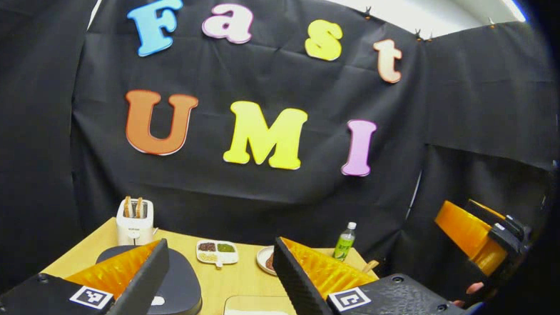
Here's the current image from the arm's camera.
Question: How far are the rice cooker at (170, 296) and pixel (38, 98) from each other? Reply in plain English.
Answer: Somewhere around 89.5 cm.

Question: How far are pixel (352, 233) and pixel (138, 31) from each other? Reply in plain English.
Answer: Somewhere around 129.2 cm.

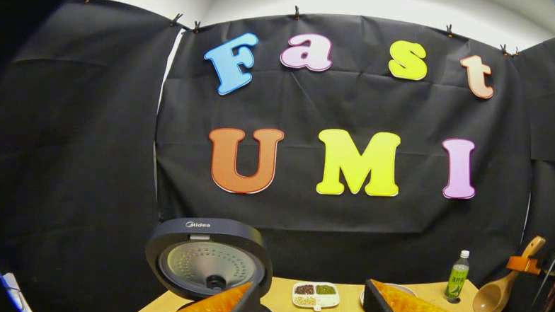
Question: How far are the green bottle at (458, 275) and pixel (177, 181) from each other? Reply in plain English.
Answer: Somewhere around 113.0 cm.

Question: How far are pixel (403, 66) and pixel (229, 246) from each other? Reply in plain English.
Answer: Somewhere around 97.5 cm.

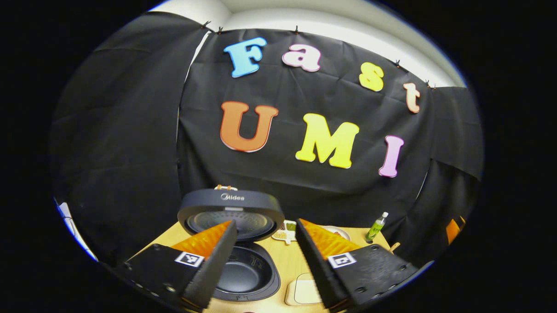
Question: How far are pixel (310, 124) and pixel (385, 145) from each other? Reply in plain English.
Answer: Somewhere around 49.2 cm.

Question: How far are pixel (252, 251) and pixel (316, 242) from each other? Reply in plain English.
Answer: Somewhere around 32.1 cm.

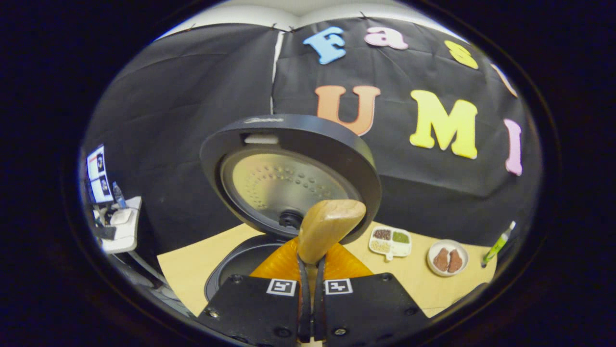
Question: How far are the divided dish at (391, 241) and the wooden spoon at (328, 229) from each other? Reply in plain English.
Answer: Somewhere around 51.6 cm.

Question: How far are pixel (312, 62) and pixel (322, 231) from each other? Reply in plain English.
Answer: Somewhere around 99.9 cm.

